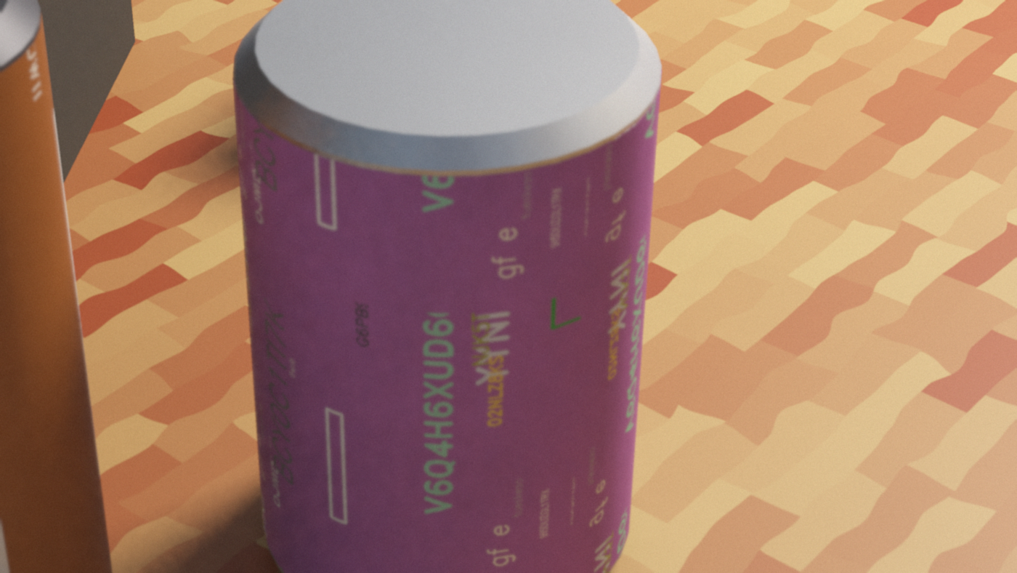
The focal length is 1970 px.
If you measured from the camera, how much farther would point (198, 108) be than point (39, 147)?
a: 151 mm
b: 240 mm
b
From where this photo was taken, how far away is point (920, 134)?
a: 2211 mm
b: 860 mm
c: 1379 mm
d: 537 mm
d
How far from the camera would you say point (497, 502) is?
a: 350 mm
b: 595 mm
a
